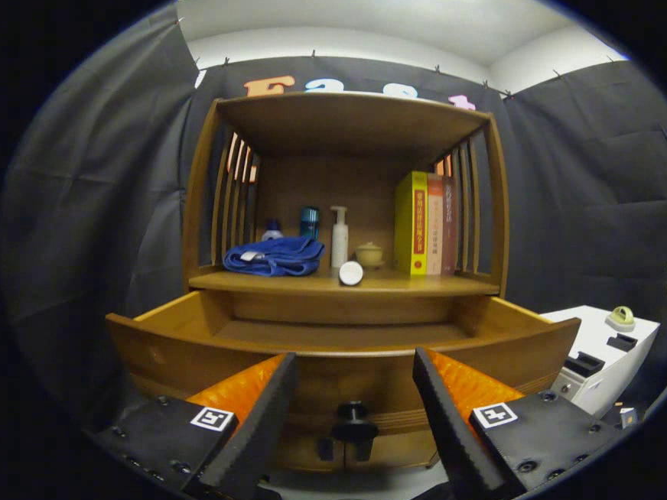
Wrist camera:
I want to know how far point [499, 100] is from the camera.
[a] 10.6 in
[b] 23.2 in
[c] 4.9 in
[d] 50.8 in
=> [d]
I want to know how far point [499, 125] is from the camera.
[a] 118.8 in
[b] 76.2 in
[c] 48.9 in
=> [c]
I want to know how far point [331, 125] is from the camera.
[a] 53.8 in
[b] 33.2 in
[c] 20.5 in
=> [c]
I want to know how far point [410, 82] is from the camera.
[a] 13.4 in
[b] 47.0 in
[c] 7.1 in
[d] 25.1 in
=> [b]
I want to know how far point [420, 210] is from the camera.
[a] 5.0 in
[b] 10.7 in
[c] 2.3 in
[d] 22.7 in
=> [d]
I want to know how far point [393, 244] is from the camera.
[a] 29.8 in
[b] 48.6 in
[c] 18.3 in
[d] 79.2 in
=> [a]
